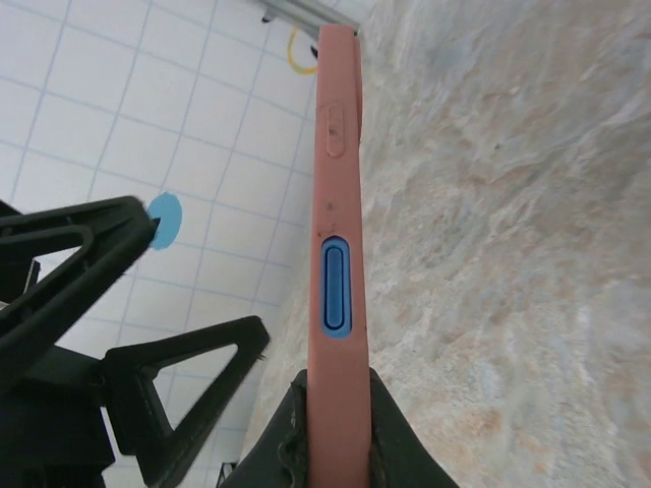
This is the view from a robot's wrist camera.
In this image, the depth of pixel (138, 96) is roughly 55.2 cm.
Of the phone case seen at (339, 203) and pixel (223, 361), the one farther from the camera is pixel (223, 361).
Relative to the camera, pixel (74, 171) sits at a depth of 53.0 cm.
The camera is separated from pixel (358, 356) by 6.9 cm.
